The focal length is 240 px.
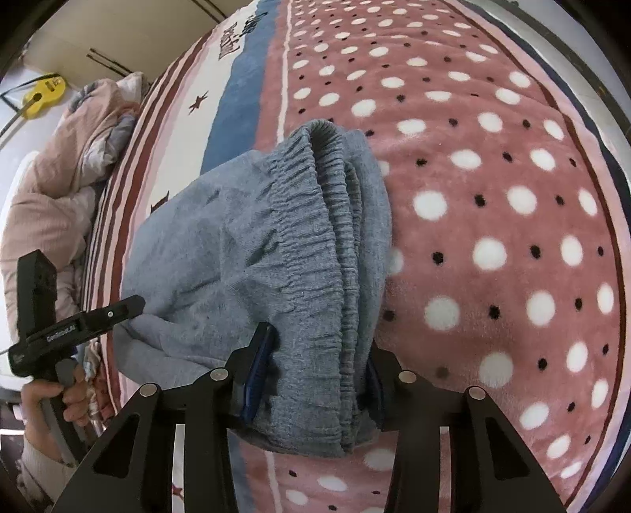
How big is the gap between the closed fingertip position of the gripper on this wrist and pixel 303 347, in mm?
41

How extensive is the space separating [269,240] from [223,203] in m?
0.055

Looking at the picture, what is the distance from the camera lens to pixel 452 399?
61mm

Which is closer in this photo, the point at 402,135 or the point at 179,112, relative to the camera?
the point at 402,135

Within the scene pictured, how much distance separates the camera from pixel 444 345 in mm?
106

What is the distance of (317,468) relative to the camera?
0.121 m

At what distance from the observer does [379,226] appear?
0.362 ft

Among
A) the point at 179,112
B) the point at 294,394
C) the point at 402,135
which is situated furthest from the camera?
the point at 179,112

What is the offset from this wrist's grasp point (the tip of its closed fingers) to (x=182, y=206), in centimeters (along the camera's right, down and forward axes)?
(-10.2, -8.5, 4.0)

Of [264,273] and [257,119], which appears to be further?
[257,119]

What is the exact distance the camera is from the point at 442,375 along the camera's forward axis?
0.102 m

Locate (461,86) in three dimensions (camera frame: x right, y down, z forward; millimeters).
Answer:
(117, -140, 120)

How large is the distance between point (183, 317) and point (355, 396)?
0.463 ft

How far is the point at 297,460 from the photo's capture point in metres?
0.128

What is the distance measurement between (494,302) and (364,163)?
0.101 meters

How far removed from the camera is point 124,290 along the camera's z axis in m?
0.199

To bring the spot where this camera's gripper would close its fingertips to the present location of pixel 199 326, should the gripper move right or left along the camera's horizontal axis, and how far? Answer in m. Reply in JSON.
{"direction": "left", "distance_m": 0.078}

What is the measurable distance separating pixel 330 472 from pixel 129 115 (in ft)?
3.444

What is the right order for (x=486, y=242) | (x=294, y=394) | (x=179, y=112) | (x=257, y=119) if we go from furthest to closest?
1. (x=179, y=112)
2. (x=257, y=119)
3. (x=486, y=242)
4. (x=294, y=394)

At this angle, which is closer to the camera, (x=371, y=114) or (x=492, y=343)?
(x=492, y=343)

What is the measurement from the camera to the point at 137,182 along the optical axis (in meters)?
0.368

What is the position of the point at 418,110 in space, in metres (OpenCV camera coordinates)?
(0.078, -0.112, 0.134)

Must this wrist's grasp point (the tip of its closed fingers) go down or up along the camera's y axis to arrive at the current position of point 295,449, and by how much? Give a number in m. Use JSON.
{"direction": "down", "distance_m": 0.034}

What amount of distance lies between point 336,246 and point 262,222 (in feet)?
0.125

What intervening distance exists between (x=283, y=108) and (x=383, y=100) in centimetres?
10.3

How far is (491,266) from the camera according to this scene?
101mm

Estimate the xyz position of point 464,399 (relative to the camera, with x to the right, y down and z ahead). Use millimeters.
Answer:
(52, 44, 60)
